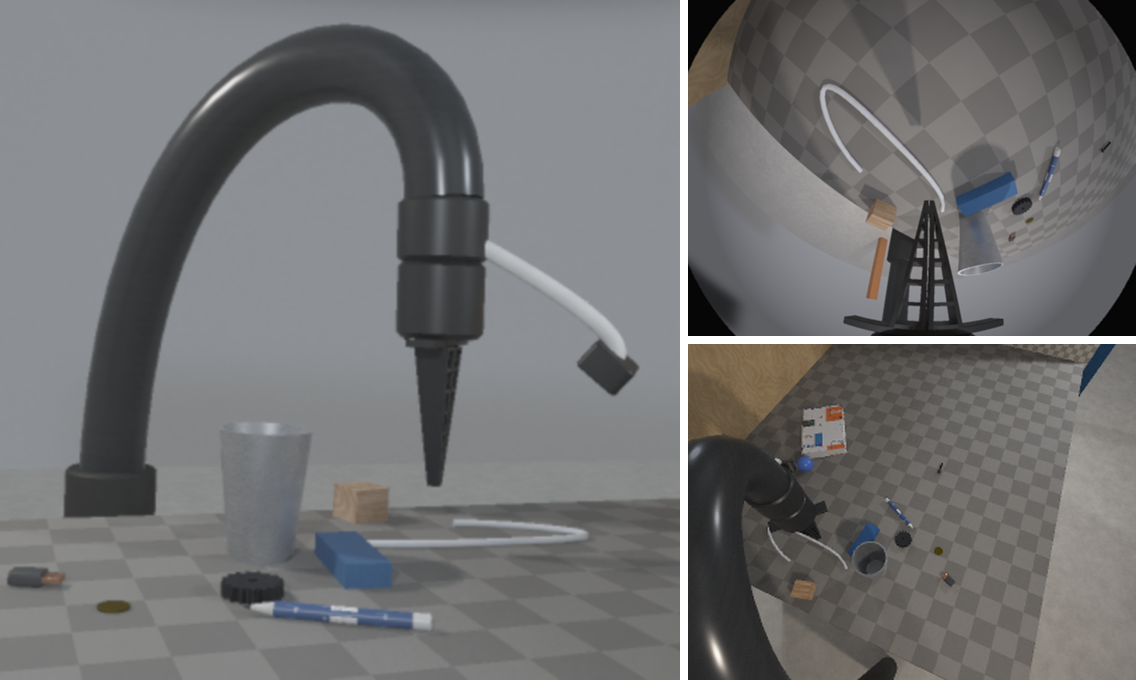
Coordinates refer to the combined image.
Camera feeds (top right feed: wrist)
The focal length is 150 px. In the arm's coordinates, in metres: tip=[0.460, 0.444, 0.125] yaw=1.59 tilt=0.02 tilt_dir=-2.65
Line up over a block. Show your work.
Block: pixel (987, 195)
Going straight down, the gripper lands at: (928, 169)
Error right in the picture: about 0.083 m
Error up in the picture: about -0.025 m
Picture right, in the arm's axes = (cos(yaw), sin(yaw)) = (cos(1.59), sin(1.59)) = (-0.019, 1.000)
Picture up, in the arm's axes = (-sin(yaw), cos(yaw)) = (-1.000, -0.019)
Move = error right * picture right + error up * picture up = 0.083 * (-0.019, 1.000) + (-0.025) * (-1.000, -0.019) = (0.023, 0.083) m
New position = tip + move = (0.460, 0.444) + (0.023, 0.083) = (0.483, 0.527) m
Length of the move = sqrt(0.023^2 + 0.083^2) = 0.086 m
Lined up already (within 0.02 m)? 0.086 >= 0.02, so no
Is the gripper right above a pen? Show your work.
Pen: pixel (1050, 172)
Going straight down, the gripper lands at: (928, 169)
Error right in the picture: about 0.190 m
Error up in the picture: about 0.013 m
Picture right, in the arm's axes = (cos(yaw), sin(yaw)) = (cos(1.59), sin(1.59)) = (-0.019, 1.000)
Picture up, in the arm's axes = (-sin(yaw), cos(yaw)) = (-1.000, -0.019)
Move = error right * picture right + error up * picture up = 0.190 * (-0.019, 1.000) + 0.013 * (-1.000, -0.019) = (-0.017, 0.190) m
New position = tip + move = (0.460, 0.444) + (-0.017, 0.190) = (0.443, 0.634) m
Length of the move = sqrt((-0.017)^2 + 0.190^2) = 0.191 m
Lined up (within 0.02 m)? 0.191 >= 0.02, so no
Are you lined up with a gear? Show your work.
Gear: pixel (1021, 205)
Going straight down, the gripper lands at: (928, 169)
Error right in the picture: about 0.170 m
Error up in the picture: about -0.062 m
Picture right, in the arm's axes = (cos(yaw), sin(yaw)) = (cos(1.59), sin(1.59)) = (-0.019, 1.000)
Picture up, in the arm's axes = (-sin(yaw), cos(yaw)) = (-1.000, -0.019)
Move = error right * picture right + error up * picture up = 0.170 * (-0.019, 1.000) + (-0.062) * (-1.000, -0.019) = (0.059, 0.171) m
New position = tip + move = (0.460, 0.444) + (0.059, 0.171) = (0.519, 0.615) m
Length of the move = sqrt(0.059^2 + 0.171^2) = 0.181 m
Lined up (within 0.02 m)? 0.181 >= 0.02, so no
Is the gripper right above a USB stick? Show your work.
USB stick: pixel (1011, 237)
Going straight down, the gripper lands at: (928, 169)
Error right in the picture: about 0.228 m
Error up in the picture: about -0.197 m
Picture right, in the arm's axes = (cos(yaw), sin(yaw)) = (cos(1.59), sin(1.59)) = (-0.019, 1.000)
Picture up, in the arm's axes = (-sin(yaw), cos(yaw)) = (-1.000, -0.019)
Move = error right * picture right + error up * picture up = 0.228 * (-0.019, 1.000) + (-0.197) * (-1.000, -0.019) = (0.193, 0.232) m
New position = tip + move = (0.460, 0.444) + (0.193, 0.232) = (0.653, 0.676) m
Length of the move = sqrt(0.193^2 + 0.232^2) = 0.302 m
Lined up (within 0.02 m)? 0.302 >= 0.02, so no
